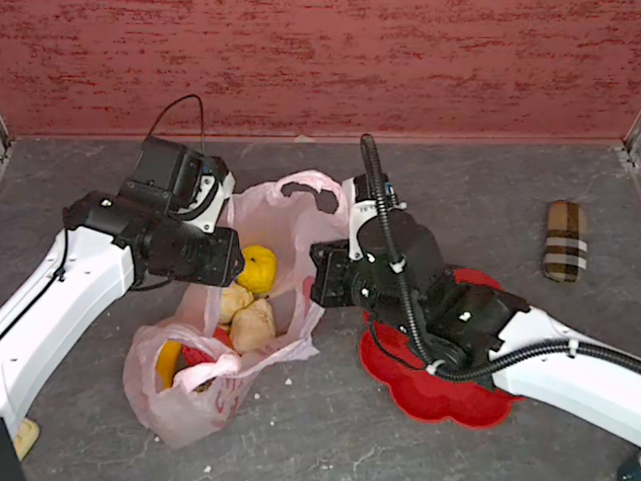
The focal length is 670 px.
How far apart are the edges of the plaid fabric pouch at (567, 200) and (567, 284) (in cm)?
15.6
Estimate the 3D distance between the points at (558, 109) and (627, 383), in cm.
80.8
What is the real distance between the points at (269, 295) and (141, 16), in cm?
48.4
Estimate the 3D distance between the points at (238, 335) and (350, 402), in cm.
18.0
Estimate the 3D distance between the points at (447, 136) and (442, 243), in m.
0.261
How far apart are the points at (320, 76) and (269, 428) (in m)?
0.586
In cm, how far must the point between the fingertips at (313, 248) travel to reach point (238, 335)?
20.4
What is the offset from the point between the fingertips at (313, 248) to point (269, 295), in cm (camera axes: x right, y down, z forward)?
-6.0, 8.2, 19.4
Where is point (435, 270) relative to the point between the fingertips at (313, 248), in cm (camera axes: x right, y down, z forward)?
10.5, 0.6, -20.0
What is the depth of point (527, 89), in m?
1.176
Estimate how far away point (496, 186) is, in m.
1.188
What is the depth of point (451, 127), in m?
1.255
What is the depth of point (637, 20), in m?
1.078
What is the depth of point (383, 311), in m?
0.658
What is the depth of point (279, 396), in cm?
92.9
